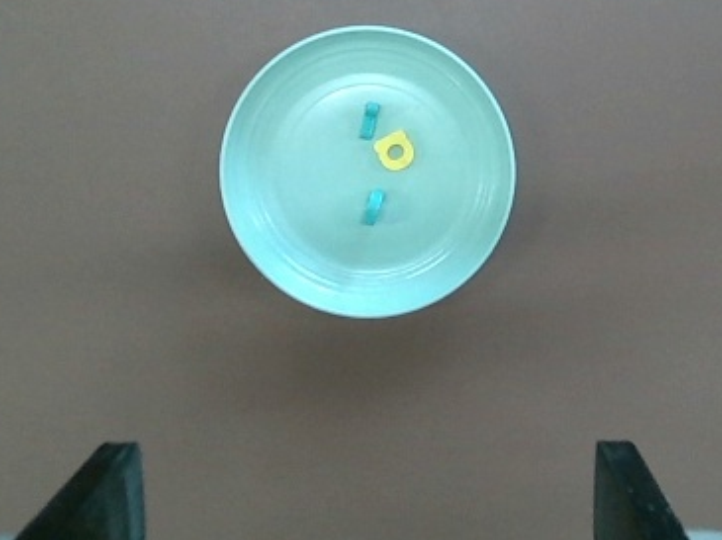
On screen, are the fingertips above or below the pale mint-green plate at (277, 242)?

below

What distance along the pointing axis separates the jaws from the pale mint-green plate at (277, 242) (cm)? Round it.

37

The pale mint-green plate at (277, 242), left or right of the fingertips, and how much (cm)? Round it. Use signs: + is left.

9

